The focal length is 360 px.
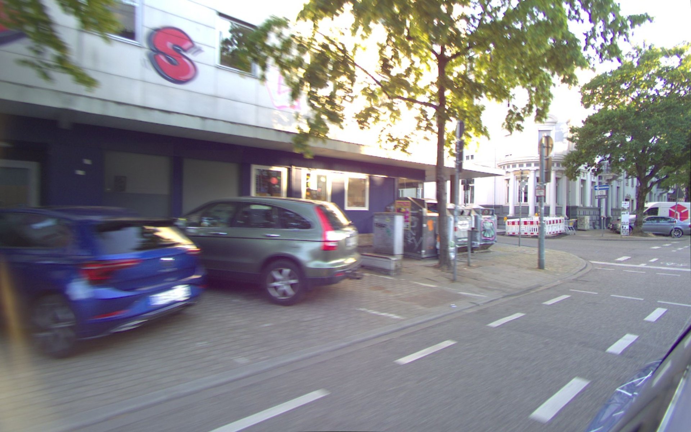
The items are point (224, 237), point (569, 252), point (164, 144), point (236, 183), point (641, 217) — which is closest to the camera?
point (224, 237)

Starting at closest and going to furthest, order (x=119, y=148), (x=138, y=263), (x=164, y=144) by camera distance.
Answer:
(x=138, y=263) → (x=119, y=148) → (x=164, y=144)

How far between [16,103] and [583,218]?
3378 cm

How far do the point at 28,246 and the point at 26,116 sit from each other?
17.4ft

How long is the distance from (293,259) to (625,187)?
148 ft

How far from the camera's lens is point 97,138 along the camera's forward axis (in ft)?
27.0

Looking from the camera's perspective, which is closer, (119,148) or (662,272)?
(119,148)

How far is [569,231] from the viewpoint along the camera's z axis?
23.8 meters

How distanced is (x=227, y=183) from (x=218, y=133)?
1.73 meters

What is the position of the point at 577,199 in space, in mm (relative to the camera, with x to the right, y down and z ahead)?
(19248, -970, 29050)

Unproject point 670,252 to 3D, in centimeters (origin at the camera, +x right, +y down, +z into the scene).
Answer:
(1246, 148, 1349)

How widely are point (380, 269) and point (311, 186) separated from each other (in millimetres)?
5885

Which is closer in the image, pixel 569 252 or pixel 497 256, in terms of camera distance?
pixel 497 256

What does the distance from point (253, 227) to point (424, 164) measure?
1009 centimetres

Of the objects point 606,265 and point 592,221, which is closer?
point 606,265

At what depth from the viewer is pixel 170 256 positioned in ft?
13.8

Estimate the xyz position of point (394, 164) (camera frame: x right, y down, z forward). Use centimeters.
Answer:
(220, -186, 1469)

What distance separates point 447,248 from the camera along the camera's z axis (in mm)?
9201

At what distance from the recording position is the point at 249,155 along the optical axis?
10653mm

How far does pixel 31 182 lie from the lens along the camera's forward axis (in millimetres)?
8877

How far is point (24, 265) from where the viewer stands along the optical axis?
3.70m

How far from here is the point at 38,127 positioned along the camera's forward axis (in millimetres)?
7581

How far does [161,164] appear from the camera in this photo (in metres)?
9.19
